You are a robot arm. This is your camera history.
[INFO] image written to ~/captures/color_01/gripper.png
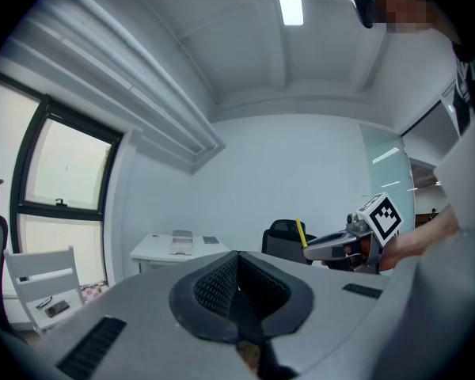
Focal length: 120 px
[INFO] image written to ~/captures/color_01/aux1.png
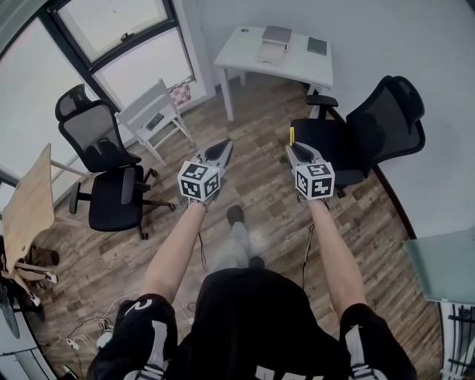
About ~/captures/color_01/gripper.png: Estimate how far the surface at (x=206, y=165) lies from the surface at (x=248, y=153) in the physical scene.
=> ~24.8 inches
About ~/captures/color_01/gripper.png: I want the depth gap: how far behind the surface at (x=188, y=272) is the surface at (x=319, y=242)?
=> ~6.2 inches
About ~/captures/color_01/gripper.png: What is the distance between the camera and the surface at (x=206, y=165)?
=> ~67.6 inches
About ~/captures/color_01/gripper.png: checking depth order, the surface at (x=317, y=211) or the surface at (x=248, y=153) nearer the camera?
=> the surface at (x=317, y=211)
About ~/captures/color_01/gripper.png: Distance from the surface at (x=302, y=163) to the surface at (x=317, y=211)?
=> ~22.4 inches
